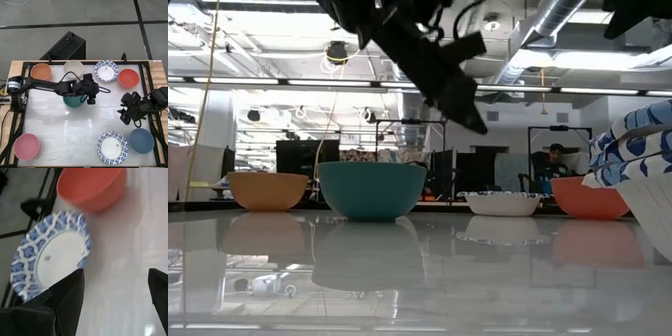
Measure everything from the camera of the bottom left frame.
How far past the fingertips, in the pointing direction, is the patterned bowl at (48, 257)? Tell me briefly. Still 0.240 metres.
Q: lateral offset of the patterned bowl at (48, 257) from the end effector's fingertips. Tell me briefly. For the patterned bowl at (48, 257): 0.132 metres left.
